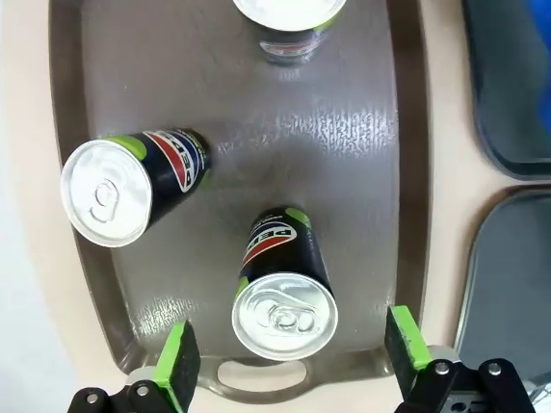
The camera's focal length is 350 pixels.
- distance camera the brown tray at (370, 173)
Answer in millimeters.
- 261 millimeters.
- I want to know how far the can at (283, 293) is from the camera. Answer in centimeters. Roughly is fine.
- 16 centimeters.
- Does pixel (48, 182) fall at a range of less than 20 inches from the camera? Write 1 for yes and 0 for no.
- 1
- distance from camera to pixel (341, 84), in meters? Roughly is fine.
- 0.24 meters.
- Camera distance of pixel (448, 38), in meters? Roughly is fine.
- 0.23 meters.
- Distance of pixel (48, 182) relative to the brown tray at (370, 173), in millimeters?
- 282 millimeters.
